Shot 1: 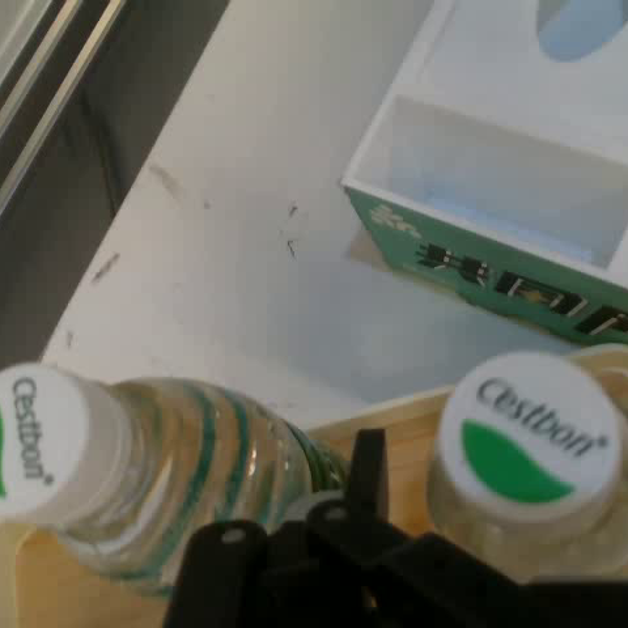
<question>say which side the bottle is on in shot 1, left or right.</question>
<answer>left</answer>
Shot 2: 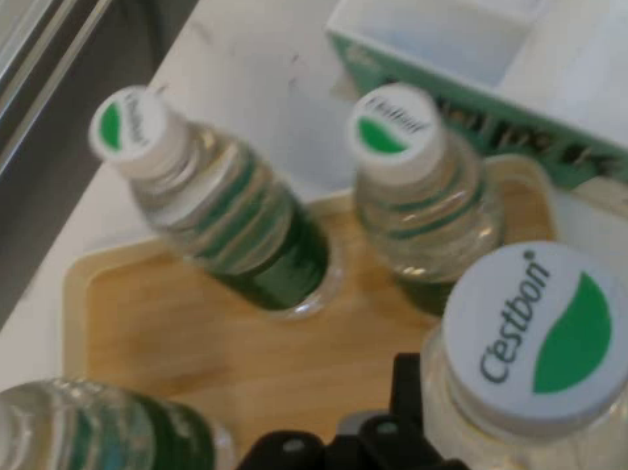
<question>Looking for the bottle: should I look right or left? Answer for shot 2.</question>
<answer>right</answer>
